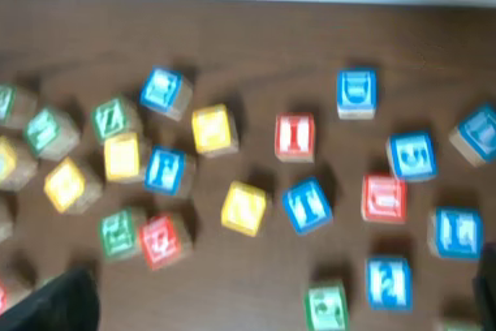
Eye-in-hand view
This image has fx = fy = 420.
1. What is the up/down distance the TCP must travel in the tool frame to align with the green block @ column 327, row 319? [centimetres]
down by 17.7 centimeters
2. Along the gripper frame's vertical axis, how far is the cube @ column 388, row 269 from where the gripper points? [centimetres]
down by 14.4 centimeters
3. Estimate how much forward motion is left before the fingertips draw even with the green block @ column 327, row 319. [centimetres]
15.2 centimeters
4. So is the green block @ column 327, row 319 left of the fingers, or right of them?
right
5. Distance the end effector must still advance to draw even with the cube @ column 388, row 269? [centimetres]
16.7 centimeters
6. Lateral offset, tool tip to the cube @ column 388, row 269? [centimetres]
right by 8.3 centimeters
